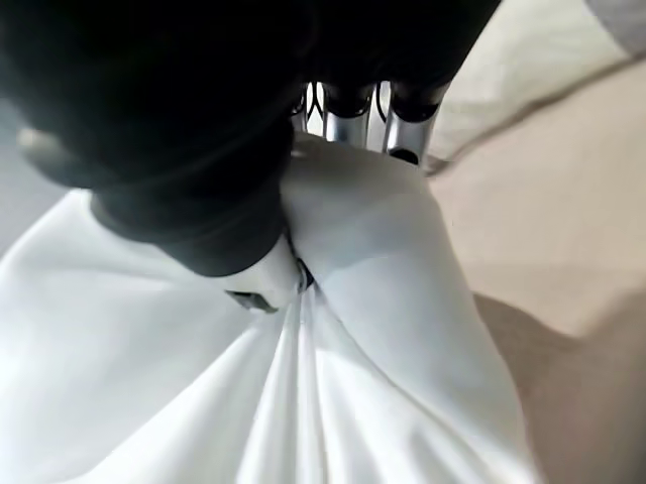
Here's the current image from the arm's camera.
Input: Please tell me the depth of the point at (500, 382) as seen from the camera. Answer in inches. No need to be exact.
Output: 4 inches
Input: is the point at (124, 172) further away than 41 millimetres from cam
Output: yes
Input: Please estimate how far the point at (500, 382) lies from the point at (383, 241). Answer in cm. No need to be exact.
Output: 6 centimetres
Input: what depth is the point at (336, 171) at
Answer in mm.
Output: 96 millimetres
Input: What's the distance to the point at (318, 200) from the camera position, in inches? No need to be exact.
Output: 4 inches
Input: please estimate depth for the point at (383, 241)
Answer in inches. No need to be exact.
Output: 4 inches
